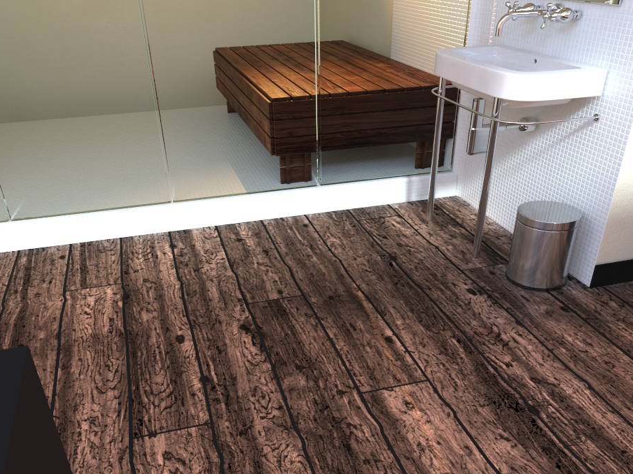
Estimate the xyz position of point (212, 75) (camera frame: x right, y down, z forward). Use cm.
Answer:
(-43, -66, 259)

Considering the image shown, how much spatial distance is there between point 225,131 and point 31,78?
0.77 metres

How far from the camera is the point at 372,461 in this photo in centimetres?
153

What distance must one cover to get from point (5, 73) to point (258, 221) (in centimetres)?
119

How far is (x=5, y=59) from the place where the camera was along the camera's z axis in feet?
7.68

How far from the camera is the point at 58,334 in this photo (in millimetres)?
2053

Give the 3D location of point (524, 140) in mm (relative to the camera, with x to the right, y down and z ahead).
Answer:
(844, -392, 2557)

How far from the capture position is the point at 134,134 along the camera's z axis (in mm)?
2596

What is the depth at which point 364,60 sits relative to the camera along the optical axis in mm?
2745

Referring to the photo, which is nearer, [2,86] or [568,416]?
[568,416]

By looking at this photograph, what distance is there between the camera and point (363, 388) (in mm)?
1782

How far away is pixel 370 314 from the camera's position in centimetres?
214

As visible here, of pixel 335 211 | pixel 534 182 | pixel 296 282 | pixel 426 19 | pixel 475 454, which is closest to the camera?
pixel 475 454

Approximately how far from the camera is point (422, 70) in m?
2.84

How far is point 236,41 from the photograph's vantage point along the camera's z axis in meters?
2.56

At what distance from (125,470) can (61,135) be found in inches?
59.6

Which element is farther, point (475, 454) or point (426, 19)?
point (426, 19)

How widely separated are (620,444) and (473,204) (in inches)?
63.2

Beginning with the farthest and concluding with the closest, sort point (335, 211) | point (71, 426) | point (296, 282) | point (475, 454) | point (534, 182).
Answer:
point (335, 211), point (534, 182), point (296, 282), point (71, 426), point (475, 454)

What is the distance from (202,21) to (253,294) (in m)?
1.11

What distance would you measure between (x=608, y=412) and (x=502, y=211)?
1256 millimetres

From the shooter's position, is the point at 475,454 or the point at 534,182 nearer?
the point at 475,454

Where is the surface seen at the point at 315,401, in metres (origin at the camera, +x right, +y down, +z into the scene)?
(0.00, 0.47, 1.73)
